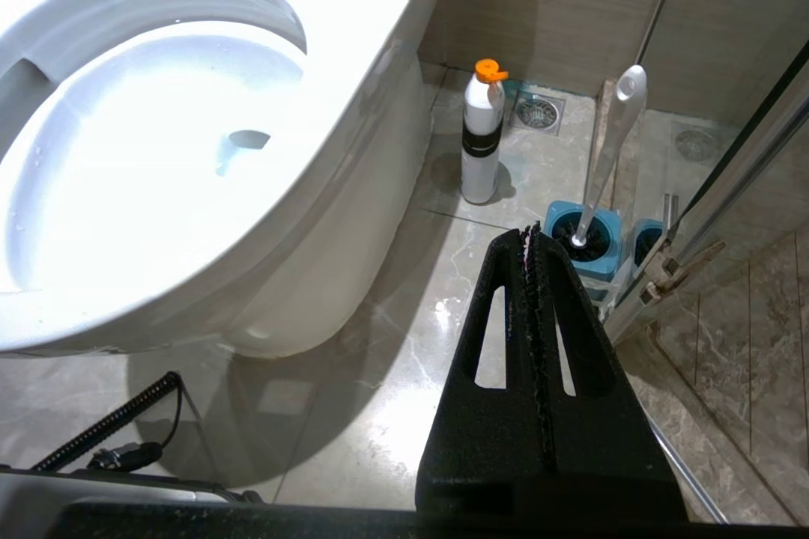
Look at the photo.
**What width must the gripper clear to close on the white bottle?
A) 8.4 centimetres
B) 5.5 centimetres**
B) 5.5 centimetres

